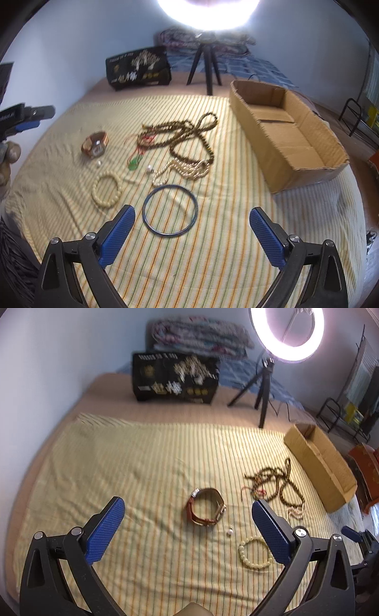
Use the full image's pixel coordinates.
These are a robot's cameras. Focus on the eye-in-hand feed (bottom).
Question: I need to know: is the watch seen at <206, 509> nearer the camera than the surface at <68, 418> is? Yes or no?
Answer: Yes

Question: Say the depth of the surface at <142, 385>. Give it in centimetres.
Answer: 35.2 centimetres

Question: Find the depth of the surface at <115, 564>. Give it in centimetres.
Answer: 16.0 centimetres

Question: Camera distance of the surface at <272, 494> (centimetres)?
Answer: 27.0 centimetres

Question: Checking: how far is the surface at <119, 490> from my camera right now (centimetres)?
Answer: 22.9 centimetres

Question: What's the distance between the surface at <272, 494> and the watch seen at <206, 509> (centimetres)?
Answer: 14.2 centimetres

